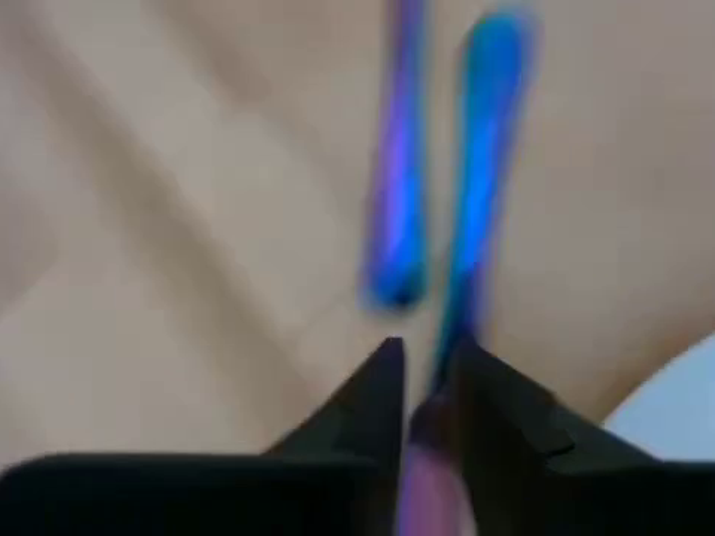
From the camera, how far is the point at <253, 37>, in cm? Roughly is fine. 17 centimeters
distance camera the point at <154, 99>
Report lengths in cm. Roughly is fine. 18 centimeters
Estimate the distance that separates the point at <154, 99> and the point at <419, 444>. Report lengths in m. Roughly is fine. 0.15 meters
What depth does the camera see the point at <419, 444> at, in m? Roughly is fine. 0.15 meters
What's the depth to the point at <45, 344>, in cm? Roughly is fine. 18 centimeters
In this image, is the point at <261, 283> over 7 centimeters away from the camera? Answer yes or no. yes
